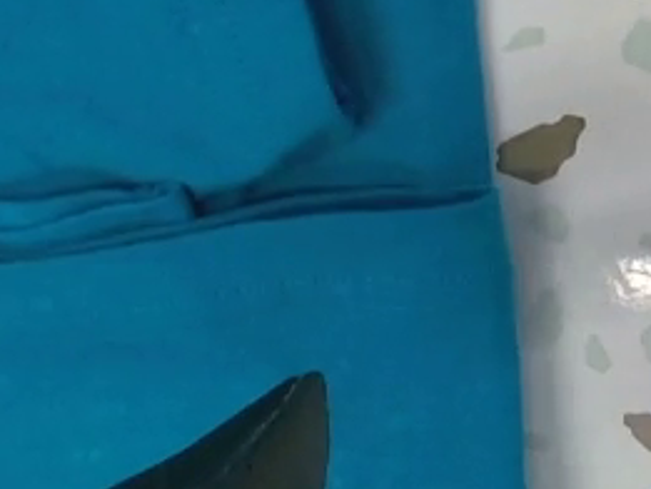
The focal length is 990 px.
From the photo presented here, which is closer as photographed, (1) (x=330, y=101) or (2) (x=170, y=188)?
(1) (x=330, y=101)

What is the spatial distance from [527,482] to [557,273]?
0.048 m

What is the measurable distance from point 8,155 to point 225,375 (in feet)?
0.218

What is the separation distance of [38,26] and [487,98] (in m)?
0.093

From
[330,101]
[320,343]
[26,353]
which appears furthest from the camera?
[26,353]

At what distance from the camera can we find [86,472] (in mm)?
251

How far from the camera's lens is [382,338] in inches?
7.90

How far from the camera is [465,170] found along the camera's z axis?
19.4cm

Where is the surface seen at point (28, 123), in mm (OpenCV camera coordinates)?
(-62, -25, 224)

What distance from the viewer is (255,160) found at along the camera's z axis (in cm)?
20.0

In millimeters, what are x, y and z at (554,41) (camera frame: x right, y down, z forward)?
(43, -39, 183)

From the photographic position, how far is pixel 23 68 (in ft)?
0.725

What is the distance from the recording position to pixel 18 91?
0.223 m

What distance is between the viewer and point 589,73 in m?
0.183

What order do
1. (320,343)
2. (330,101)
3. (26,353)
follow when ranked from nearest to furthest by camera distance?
(330,101) < (320,343) < (26,353)

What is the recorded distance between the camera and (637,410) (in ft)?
0.661

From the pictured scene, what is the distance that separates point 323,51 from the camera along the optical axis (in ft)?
0.618

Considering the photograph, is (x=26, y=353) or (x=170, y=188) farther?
(x=26, y=353)

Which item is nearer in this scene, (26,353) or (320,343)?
(320,343)

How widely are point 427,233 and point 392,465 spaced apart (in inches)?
2.27

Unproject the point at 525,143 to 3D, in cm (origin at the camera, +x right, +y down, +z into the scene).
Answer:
(3.9, -2.0, 19.2)

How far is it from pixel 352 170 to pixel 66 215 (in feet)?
0.205

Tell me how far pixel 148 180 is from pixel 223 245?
0.97 inches
